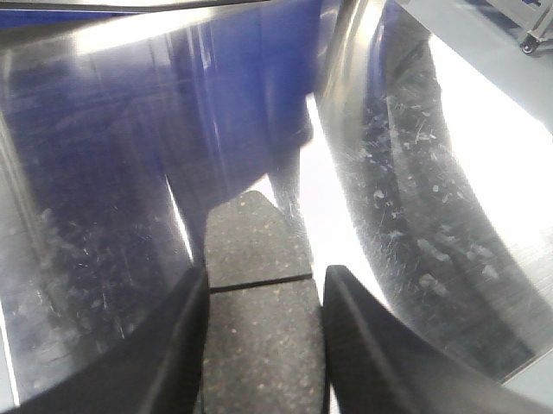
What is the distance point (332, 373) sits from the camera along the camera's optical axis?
0.338 feet

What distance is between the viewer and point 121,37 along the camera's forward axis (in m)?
0.493

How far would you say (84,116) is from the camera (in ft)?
1.358

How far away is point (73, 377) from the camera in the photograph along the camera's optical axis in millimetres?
68

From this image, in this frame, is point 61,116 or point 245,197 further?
point 61,116

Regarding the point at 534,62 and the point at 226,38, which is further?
the point at 534,62

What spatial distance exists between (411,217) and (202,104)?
239mm

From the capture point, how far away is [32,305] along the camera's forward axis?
29.8 cm

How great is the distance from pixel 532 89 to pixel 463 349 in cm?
152.7

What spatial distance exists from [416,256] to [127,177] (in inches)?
10.37

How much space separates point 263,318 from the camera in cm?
11.7

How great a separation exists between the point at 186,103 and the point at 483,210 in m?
0.318

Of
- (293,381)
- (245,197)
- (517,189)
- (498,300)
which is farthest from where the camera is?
(517,189)

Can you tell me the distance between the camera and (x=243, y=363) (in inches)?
4.26

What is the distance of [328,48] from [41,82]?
333 millimetres

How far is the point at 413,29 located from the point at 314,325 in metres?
0.585

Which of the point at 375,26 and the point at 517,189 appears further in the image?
the point at 375,26

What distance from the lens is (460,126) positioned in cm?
49.6

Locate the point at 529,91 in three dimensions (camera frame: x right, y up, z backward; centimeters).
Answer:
(94.2, 34.5, -153.5)

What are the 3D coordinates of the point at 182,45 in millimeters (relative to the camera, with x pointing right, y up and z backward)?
(-97, 168, -504)

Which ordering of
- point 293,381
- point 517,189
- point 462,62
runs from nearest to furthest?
point 293,381
point 517,189
point 462,62

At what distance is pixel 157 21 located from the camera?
0.522 m

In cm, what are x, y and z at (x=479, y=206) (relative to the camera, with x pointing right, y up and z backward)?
(21.2, -1.8, -42.5)
